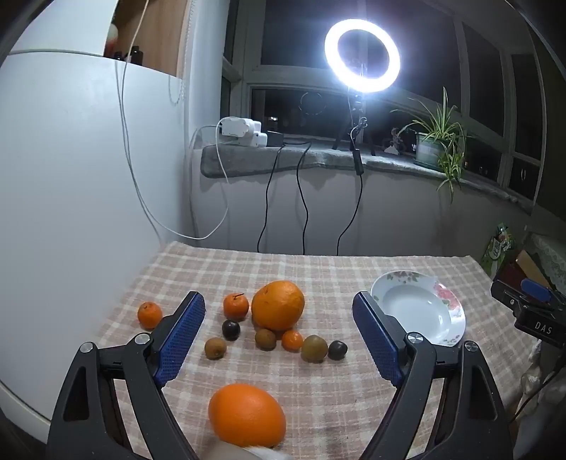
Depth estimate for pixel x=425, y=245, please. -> I'd say 25.3 inches.
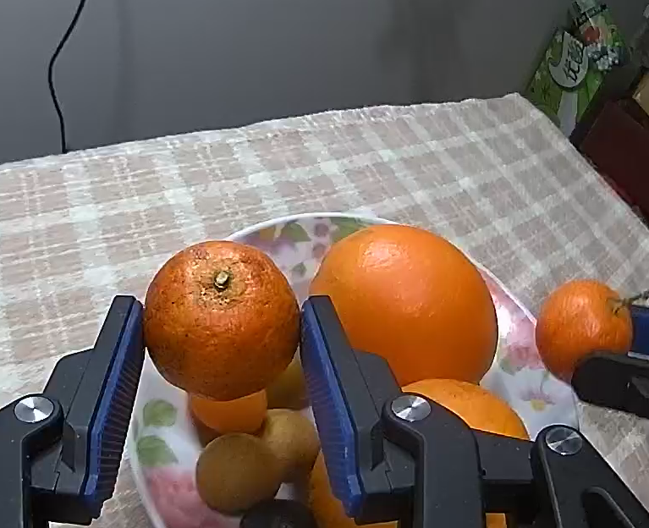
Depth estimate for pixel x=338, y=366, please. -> I'd say 3.9 inches.
